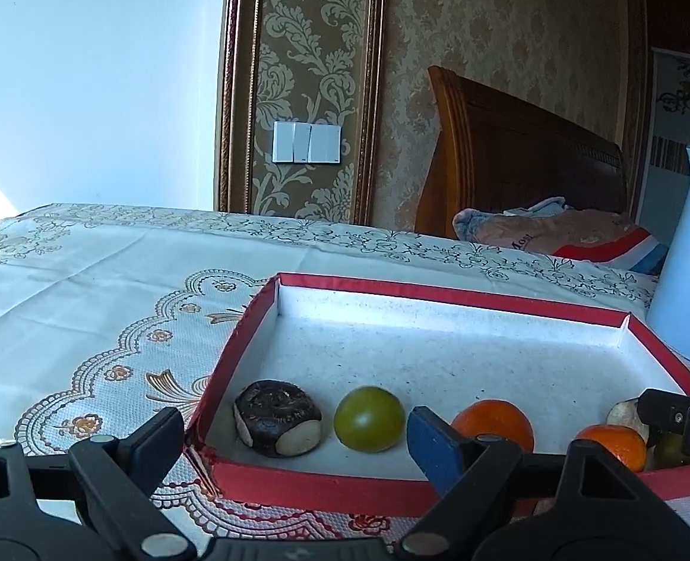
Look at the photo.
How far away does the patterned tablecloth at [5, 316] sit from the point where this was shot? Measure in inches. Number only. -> 11
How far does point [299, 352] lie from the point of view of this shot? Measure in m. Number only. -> 0.30
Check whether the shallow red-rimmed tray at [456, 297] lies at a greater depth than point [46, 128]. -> Nope
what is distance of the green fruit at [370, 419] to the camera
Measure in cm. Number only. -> 20
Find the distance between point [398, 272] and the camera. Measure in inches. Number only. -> 19
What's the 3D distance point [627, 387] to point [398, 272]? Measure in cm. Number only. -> 26
